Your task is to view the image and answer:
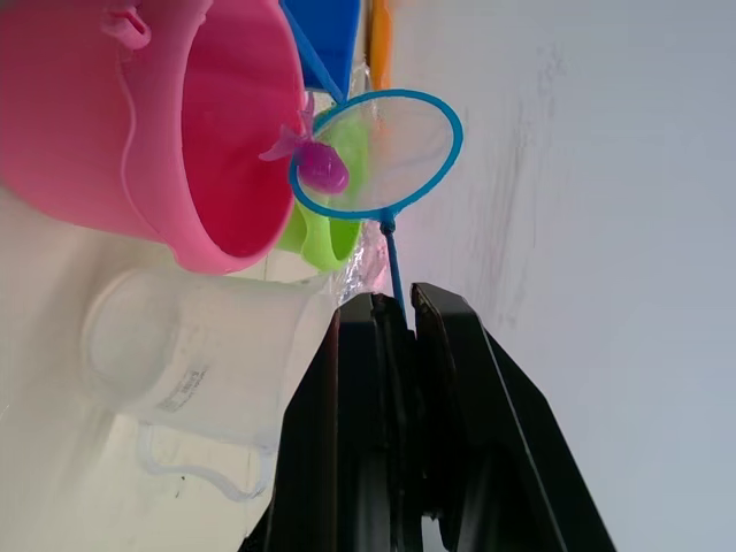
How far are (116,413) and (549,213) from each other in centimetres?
61.5

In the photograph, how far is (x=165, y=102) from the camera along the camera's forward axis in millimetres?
117

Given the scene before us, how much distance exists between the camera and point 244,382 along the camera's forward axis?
191 mm

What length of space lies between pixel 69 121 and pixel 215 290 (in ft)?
0.33

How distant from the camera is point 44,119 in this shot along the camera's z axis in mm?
129

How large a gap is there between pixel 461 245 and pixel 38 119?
62.1 cm

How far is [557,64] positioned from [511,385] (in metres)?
0.71

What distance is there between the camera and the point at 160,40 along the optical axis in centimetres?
11.3

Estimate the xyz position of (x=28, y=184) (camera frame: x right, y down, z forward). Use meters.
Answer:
(-0.114, -0.029, 0.148)

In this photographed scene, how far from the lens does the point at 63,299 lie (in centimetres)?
18.4

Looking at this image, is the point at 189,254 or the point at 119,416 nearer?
the point at 189,254

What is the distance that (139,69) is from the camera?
11.6 centimetres

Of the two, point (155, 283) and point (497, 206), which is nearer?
point (155, 283)

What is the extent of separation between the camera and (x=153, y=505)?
252 millimetres

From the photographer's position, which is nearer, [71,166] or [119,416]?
[71,166]

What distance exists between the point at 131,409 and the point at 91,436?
2.4cm

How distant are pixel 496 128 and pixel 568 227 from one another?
18.4 centimetres

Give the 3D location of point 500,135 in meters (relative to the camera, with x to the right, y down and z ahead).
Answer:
(0.202, -0.209, 0.682)

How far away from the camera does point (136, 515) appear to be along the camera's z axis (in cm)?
23.9

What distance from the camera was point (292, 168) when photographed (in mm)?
168

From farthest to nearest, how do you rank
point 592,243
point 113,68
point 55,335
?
point 592,243
point 55,335
point 113,68

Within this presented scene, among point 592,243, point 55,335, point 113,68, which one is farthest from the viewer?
point 592,243

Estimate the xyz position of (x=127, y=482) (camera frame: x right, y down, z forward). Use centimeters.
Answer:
(-12.5, 10.9, 23.1)
